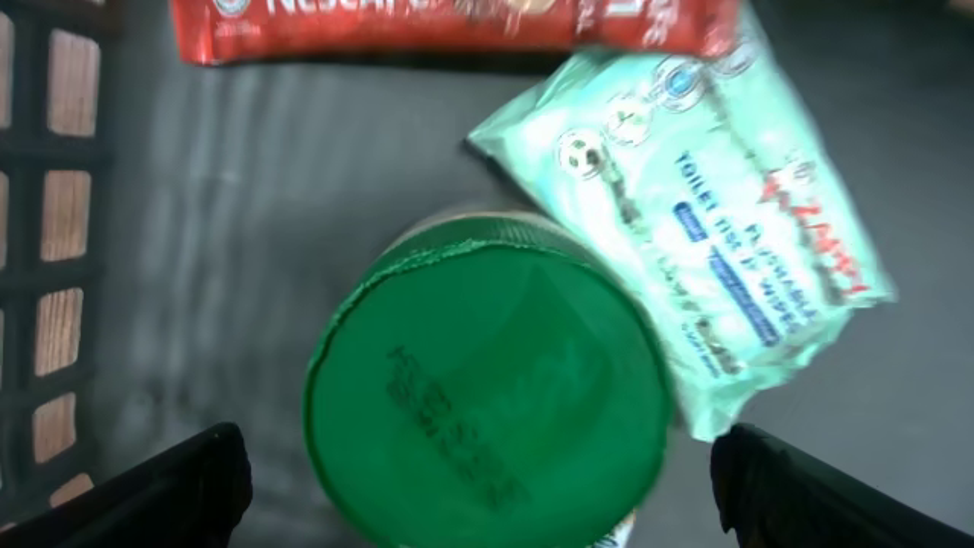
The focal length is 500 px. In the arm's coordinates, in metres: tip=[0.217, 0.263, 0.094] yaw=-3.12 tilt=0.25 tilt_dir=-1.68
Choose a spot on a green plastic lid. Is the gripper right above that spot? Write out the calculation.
Green plastic lid: pixel (487, 398)
Going straight down, the gripper lands at: (483, 449)
Offset right in the image ≈ 0.000 m
Offset up in the image ≈ 0.014 m
Image right, in the arm's axes = (cos(yaw), sin(yaw)) = (cos(-3.12), sin(-3.12)) = (-1.000, -0.022)
Image up, in the arm's axes = (-sin(yaw), cos(yaw)) = (0.022, -1.000)
Move = offset right × image right + offset up × image up = 0.000 × (-1.000, -0.022) + 0.014 × (0.022, -1.000) = (0.000, -0.014) m
Goal = tip + move = (0.217, 0.263) + (0.000, -0.014) = (0.217, 0.249) m
Distance to move = √(0.000² + (-0.014)²) = 0.014 m
Lined up (within 0.02 m)? 0.014 < 0.02, so yes
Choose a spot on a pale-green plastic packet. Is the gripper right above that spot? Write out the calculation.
Pale-green plastic packet: pixel (716, 215)
Going straight down, the gripper lands at: (483, 449)
Offset right in the image ≈ 0.064 m
Offset up in the image ≈ 0.042 m
Image right, in the arm's axes = (cos(yaw), sin(yaw)) = (cos(-3.12), sin(-3.12)) = (-1.000, -0.022)
Image up, in the arm's axes = (-sin(yaw), cos(yaw)) = (0.022, -1.000)
Move = offset right × image right + offset up × image up = 0.064 × (-1.000, -0.022) + 0.042 × (0.022, -1.000) = (-0.063, -0.043) m
Goal = tip + move = (0.217, 0.263) + (-0.063, -0.043) = (0.154, 0.220) m
Distance to move = √((-0.063)² + (-0.043)²) = 0.076 m
Lined up (within 0.02 m)? 0.076 ≥ 0.02, so no
